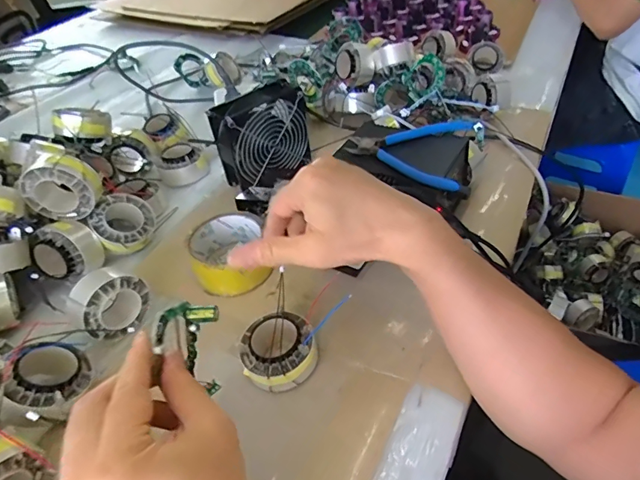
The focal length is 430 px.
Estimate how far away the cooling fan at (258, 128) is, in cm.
57.2
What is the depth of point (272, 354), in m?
0.371
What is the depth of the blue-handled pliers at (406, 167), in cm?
48.5
